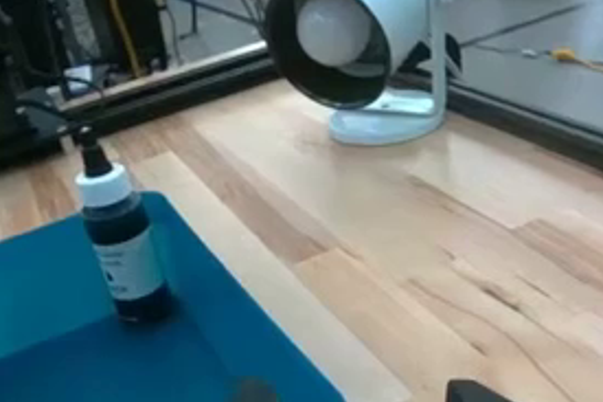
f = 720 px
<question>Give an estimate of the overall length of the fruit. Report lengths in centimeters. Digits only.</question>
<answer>Can't see any fruit.</answer>
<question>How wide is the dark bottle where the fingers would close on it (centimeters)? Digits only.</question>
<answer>3.2</answer>
